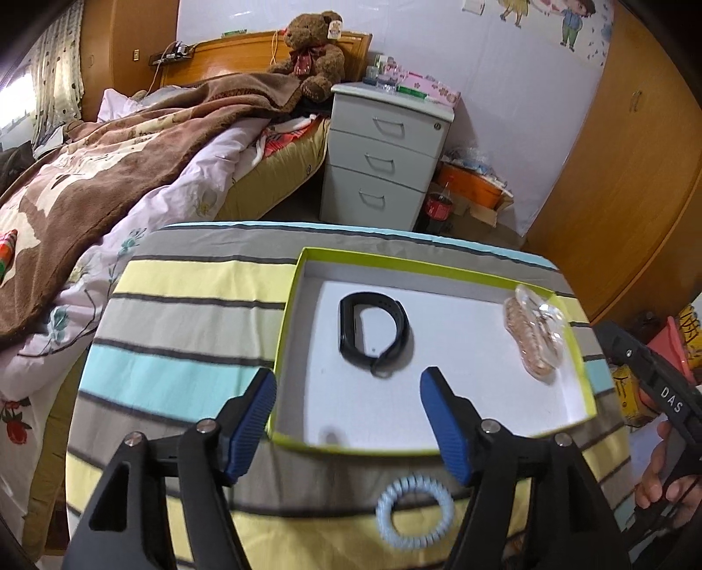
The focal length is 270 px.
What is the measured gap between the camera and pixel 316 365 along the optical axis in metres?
0.185

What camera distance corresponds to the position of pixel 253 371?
176mm

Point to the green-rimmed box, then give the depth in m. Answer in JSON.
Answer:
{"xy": [290, 307], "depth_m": 0.183}

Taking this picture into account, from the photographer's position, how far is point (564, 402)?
7.50 inches

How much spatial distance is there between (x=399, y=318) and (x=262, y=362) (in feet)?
0.354

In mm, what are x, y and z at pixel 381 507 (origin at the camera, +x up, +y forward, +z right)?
(-124, 127, 21)

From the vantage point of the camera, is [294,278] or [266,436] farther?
[294,278]

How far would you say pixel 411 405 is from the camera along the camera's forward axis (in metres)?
0.177

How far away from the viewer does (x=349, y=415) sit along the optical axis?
167 millimetres

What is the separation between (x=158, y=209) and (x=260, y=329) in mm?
346

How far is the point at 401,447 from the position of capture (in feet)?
0.515

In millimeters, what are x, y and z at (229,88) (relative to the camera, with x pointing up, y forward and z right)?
(754, 662, -416)

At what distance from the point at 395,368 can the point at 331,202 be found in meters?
0.938

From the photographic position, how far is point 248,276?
22.8cm

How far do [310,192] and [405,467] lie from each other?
1253 mm

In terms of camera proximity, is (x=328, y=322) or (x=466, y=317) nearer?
(x=328, y=322)

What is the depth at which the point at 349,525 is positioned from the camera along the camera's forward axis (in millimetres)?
122

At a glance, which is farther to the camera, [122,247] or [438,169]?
[438,169]
